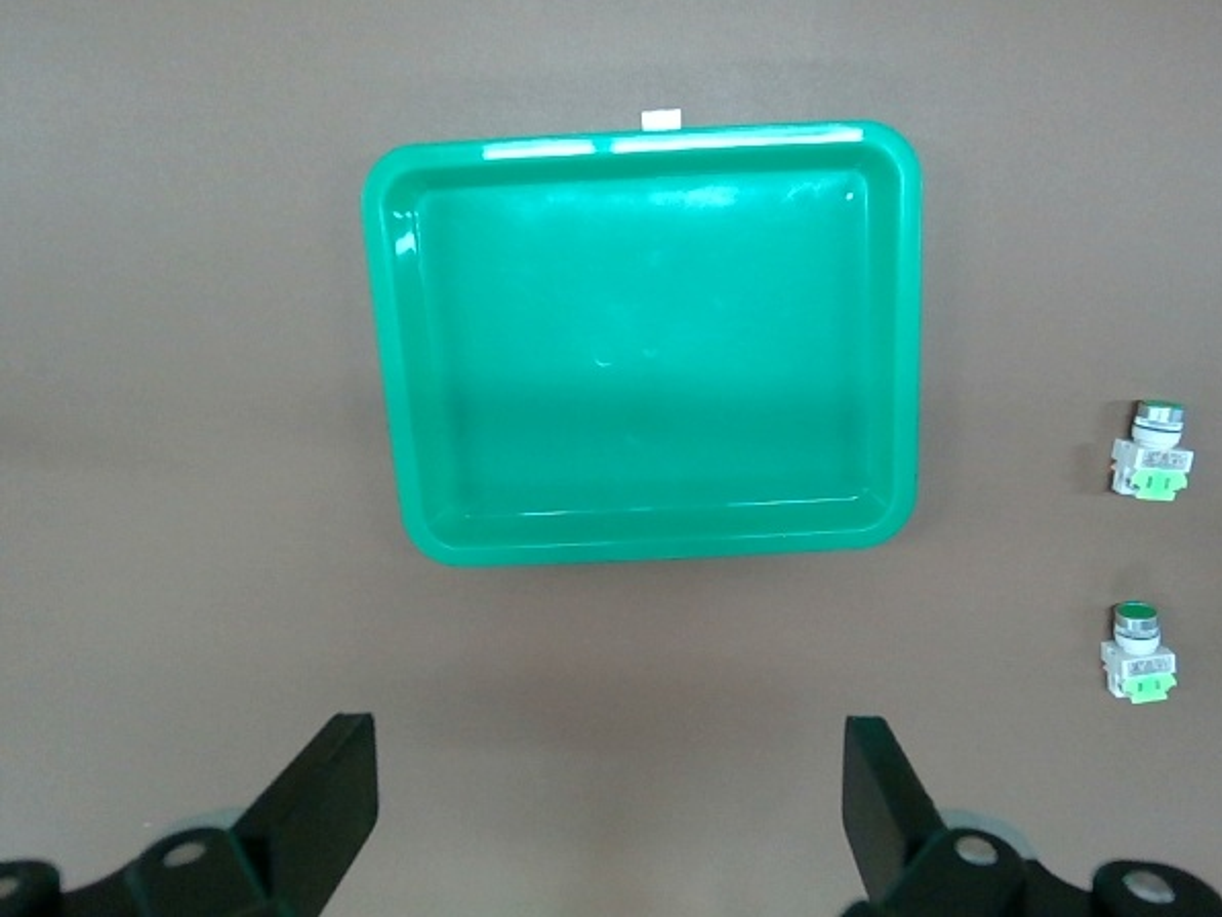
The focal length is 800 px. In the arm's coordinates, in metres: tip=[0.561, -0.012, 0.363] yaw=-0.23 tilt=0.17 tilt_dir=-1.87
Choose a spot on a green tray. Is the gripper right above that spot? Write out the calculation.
Green tray: at (648, 337)
Going straight down, the gripper lands at: (652, 386)
Gap right in the image ~ -0.002 m
Gap up in the image ~ 0.032 m
Image right, in the arm's axes = (cos(yaw), sin(yaw)) = (cos(-0.23), sin(-0.23)) = (0.974, -0.228)
Image up, in the arm's axes = (-sin(yaw), cos(yaw)) = (0.228, 0.974)
Move = gap right * image right + gap up * image up = -0.002 * (0.974, -0.228) + 0.032 * (0.228, 0.974) = (0.005, 0.032) m
New position = tip + move = (0.561, -0.012) + (0.005, 0.032) = (0.566, 0.020) m
Distance to move = sqrt(0.005**2 + 0.032**2) = 0.032 m
Lined up (within 0.02 m)? 0.032 >= 0.02, so no
